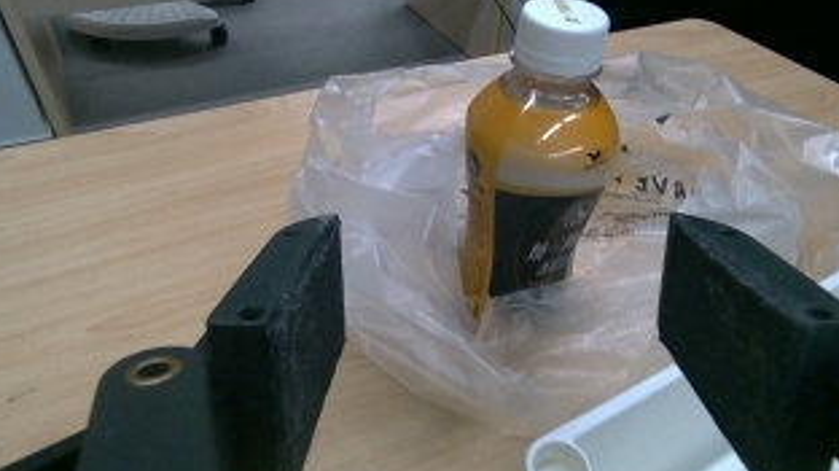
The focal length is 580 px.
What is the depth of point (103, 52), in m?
1.685
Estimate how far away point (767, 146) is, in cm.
34.0
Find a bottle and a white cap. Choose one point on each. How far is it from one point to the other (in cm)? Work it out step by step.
Bottle: at (541, 125), depth ≈ 19.7 cm
White cap: at (560, 28), depth ≈ 18.3 cm
Difference in the image plane ≈ 2.8 cm
Depth difference = 19.7 − 18.3 = 1.4 cm
Distance = √(difference in the image plane² + depth difference²) = √(2.8² + 1.4²) = 3.1 cm
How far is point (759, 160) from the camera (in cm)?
34.5
